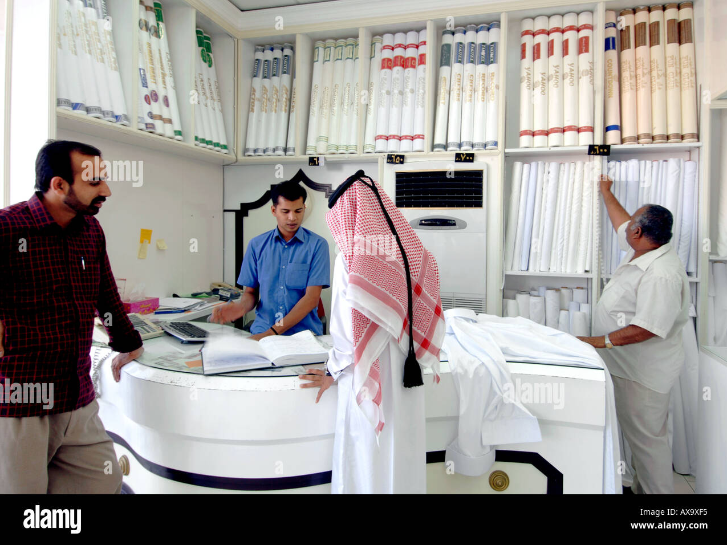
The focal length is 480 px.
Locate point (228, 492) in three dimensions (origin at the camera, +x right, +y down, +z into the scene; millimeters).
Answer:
(-471, 768, 1669)

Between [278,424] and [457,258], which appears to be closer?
[278,424]

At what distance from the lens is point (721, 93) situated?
8.92 ft

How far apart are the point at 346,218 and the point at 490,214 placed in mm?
1853

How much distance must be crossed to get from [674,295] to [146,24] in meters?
3.29

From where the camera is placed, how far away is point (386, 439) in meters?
1.62

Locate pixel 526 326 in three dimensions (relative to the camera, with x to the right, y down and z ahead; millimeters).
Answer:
(729, 244, 2141)

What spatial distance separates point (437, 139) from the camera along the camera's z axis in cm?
328

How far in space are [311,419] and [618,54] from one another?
3.00 metres

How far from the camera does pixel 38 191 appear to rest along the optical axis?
1.52 metres

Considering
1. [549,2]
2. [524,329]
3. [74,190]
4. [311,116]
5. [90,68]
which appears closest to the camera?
[74,190]

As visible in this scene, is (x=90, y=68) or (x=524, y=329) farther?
(x=90, y=68)

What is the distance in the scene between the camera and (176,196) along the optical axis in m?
3.43

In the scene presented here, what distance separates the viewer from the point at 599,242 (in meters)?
3.03

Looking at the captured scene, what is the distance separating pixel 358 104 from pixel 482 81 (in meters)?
0.87

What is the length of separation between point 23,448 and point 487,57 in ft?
10.6

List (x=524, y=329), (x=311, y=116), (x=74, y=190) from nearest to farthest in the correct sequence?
(x=74, y=190)
(x=524, y=329)
(x=311, y=116)

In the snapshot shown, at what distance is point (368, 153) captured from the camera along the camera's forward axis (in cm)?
340

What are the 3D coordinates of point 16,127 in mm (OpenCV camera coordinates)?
(-1635, -685, 2263)

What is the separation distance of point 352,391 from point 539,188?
2.21 meters

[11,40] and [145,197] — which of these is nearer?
[11,40]

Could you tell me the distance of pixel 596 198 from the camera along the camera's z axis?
9.86 ft

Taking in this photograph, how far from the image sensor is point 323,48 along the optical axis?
11.8ft
